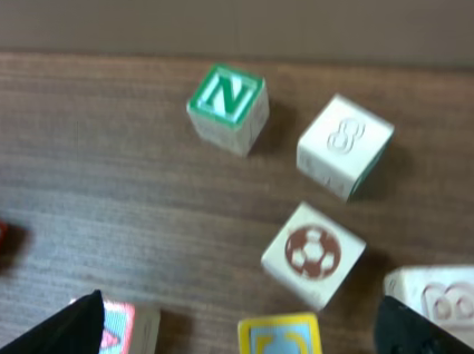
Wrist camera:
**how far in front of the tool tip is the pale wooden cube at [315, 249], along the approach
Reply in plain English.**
The remaining forward travel before the fingers are even with the pale wooden cube at [315, 249] is 5 centimeters.

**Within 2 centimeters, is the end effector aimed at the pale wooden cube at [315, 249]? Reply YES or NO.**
NO.

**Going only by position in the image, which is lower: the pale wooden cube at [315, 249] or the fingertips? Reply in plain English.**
The fingertips are lower in the image.

